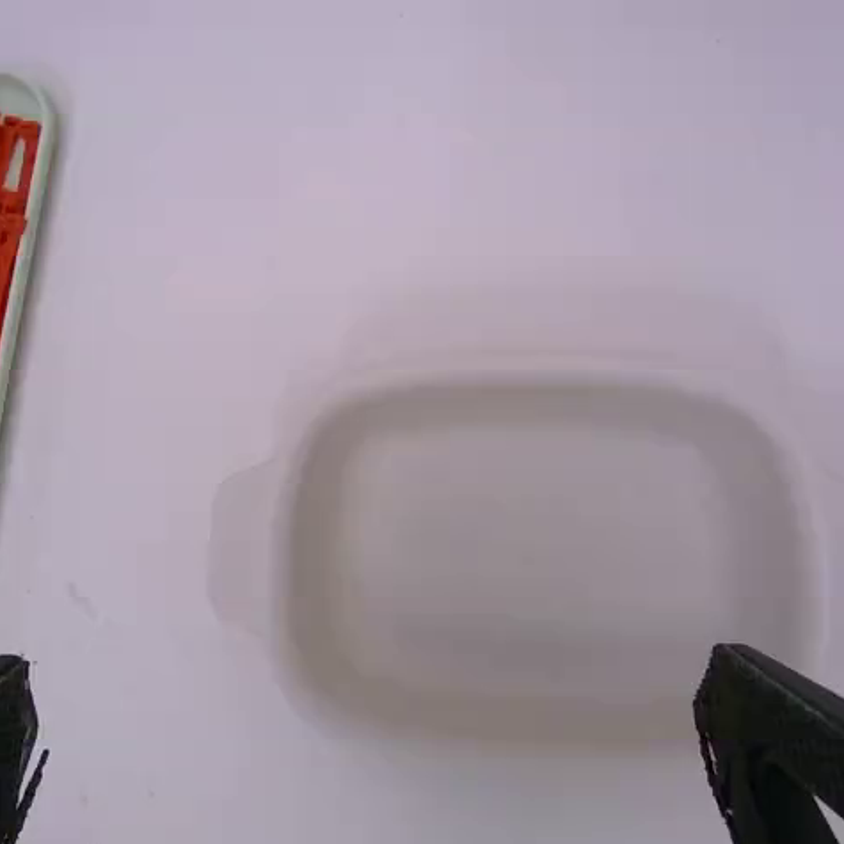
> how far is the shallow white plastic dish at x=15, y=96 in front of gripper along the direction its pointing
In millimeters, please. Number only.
319
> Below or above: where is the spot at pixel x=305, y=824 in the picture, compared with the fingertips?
Below
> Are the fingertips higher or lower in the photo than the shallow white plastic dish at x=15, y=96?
Lower
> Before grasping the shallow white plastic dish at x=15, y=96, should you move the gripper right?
No
